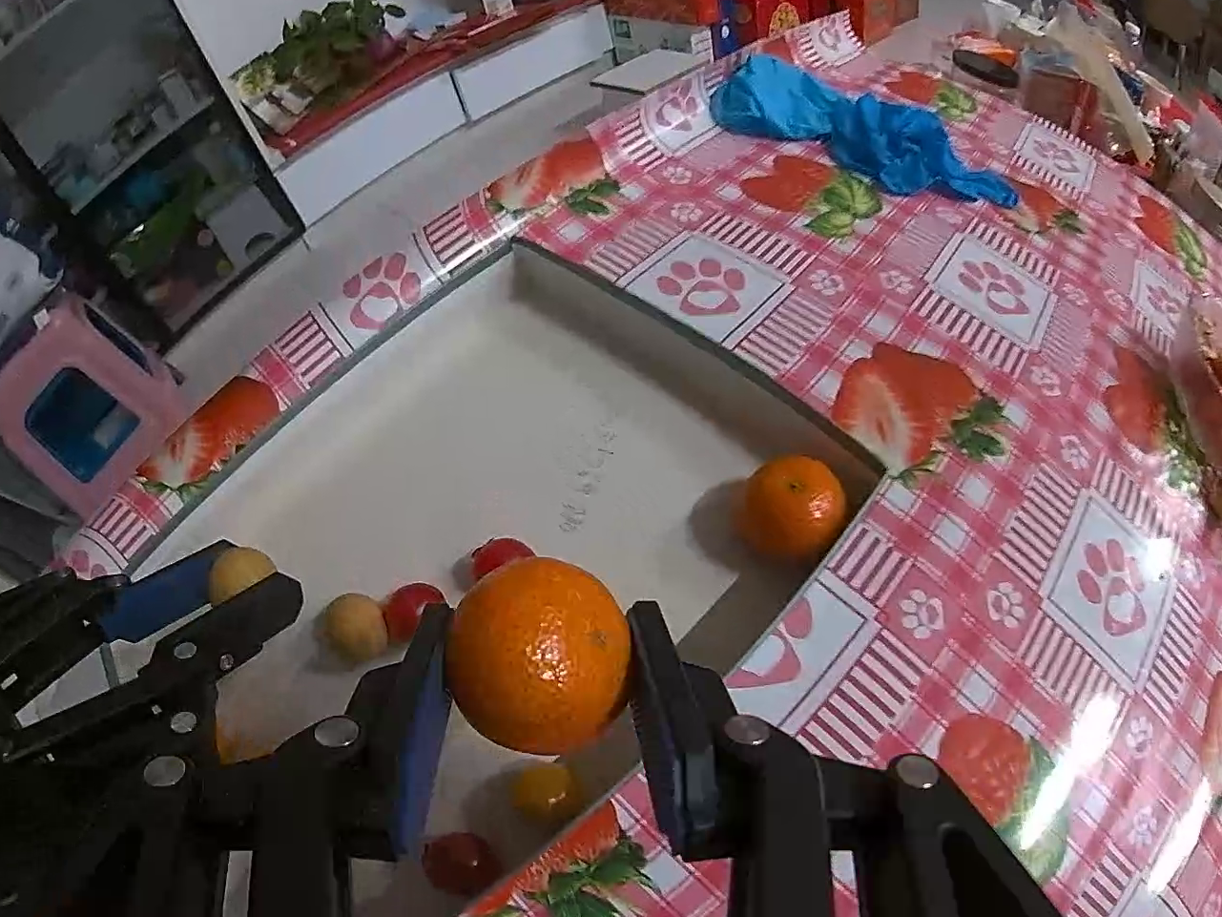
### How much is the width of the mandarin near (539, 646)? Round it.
3 centimeters

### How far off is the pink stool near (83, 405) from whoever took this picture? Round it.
89 centimeters

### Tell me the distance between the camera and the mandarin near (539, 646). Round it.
10 centimeters

